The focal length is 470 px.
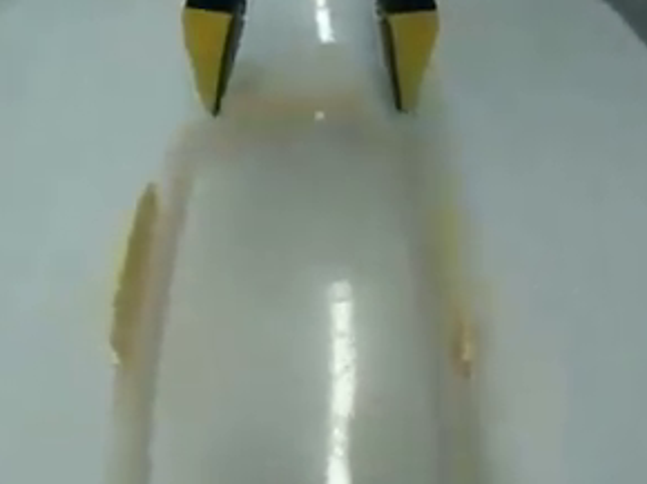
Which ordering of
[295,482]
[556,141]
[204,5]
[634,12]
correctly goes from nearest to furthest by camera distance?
[295,482] < [204,5] < [556,141] < [634,12]

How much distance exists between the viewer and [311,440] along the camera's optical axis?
0.440ft

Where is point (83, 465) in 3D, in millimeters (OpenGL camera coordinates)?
(-81, -71, -131)

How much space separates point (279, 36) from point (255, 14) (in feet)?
0.14

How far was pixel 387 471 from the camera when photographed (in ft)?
0.42

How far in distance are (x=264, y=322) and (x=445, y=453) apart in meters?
0.07

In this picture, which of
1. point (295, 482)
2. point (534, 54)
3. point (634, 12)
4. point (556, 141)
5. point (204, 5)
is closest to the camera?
point (295, 482)

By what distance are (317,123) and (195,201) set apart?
0.07m

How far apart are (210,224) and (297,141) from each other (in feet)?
0.18

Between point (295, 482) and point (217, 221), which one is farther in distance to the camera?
point (217, 221)

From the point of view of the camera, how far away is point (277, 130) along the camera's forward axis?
0.22 metres

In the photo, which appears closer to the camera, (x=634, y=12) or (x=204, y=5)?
(x=204, y=5)

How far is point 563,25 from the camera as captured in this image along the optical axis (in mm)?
289

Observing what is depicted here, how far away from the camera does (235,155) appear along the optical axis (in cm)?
20.8

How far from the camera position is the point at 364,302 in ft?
0.53

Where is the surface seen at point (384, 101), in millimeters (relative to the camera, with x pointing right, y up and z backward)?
(30, 70, -227)

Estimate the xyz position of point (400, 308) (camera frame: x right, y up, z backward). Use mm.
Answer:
(26, -22, -160)

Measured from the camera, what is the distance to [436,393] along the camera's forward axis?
5.57 inches

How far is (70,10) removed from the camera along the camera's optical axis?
1.168 ft

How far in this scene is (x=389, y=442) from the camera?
0.437 ft

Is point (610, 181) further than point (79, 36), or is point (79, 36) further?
point (79, 36)

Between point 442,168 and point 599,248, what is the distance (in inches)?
2.92

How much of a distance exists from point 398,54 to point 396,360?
0.422 feet
